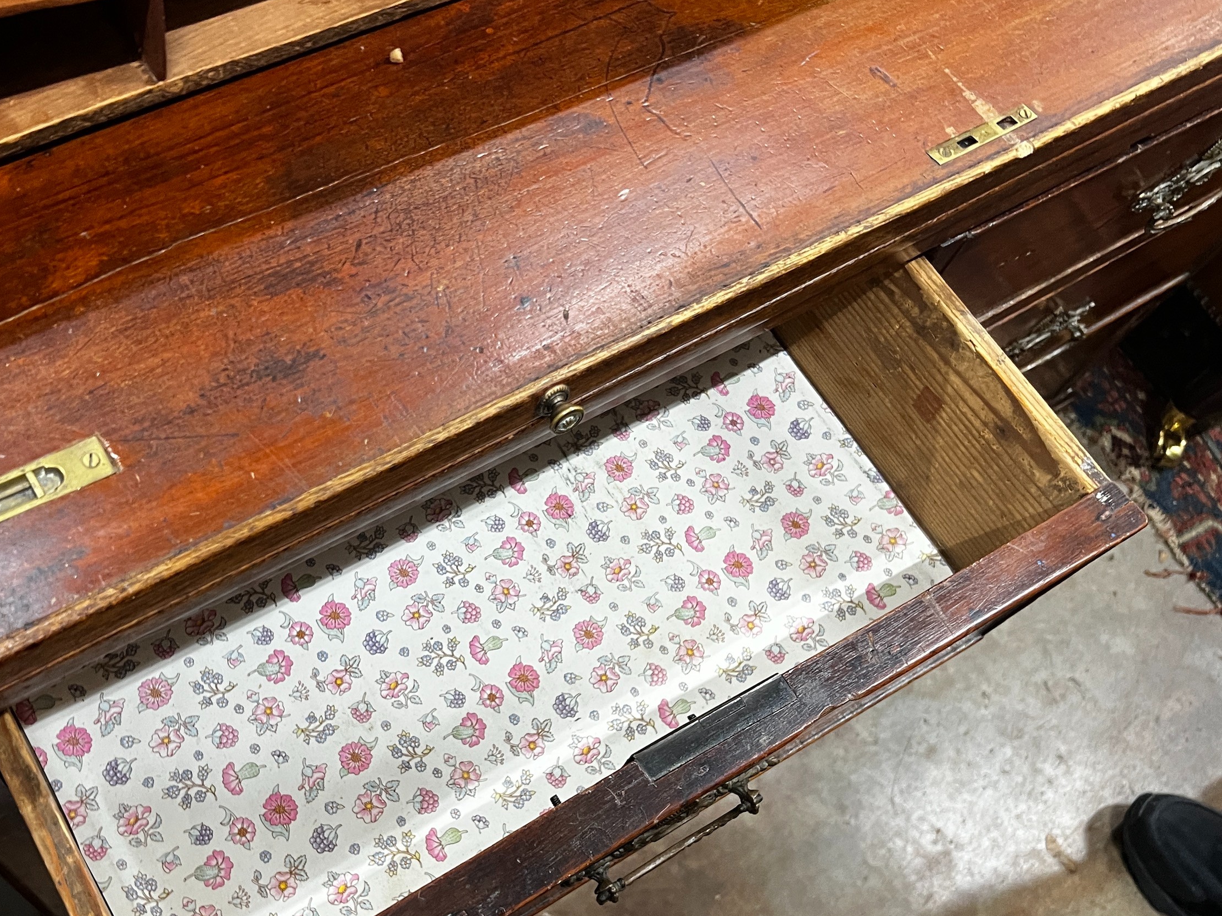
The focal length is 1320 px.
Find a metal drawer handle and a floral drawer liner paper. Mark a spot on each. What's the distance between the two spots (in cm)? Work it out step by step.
Metal drawer handle: at (663, 829), depth: about 69.0 cm
Floral drawer liner paper: at (461, 666), depth: about 75.4 cm
Offset across the image: about 13.1 cm
Depth offset = 75.4 - 69.0 = 6.4 cm
Total distance = sqrt(offset across the image^2 + depth offset^2) = sqrt(13.1^2 + 6.4^2) = 14.6 cm
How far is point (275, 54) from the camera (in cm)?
70.9
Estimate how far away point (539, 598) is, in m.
0.775
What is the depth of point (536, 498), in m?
0.799
